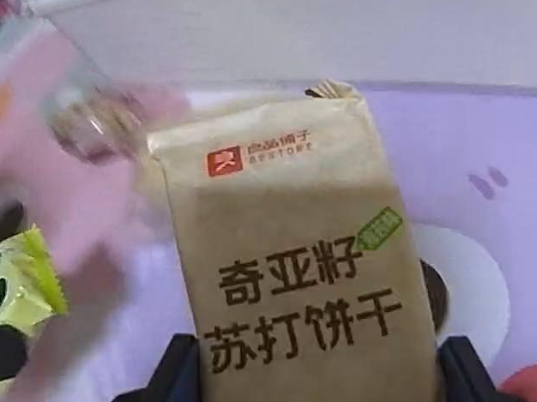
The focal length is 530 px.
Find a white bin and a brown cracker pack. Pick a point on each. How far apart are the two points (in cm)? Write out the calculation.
White bin: at (362, 31), depth ≈ 20.9 cm
Brown cracker pack: at (318, 339), depth ≈ 11.0 cm
Gap across the image ≈ 10.4 cm
Depth gap = 20.9 - 11.0 = 9.9 cm
Straight-line distance = √(gap across the image² + depth gap²) = √(10.4² + 9.9²) = 14.4 cm
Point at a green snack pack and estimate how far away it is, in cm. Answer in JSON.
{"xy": [9, 315], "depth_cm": 14.8}
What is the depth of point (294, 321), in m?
0.112
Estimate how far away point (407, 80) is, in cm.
23.0
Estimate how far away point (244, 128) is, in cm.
13.2
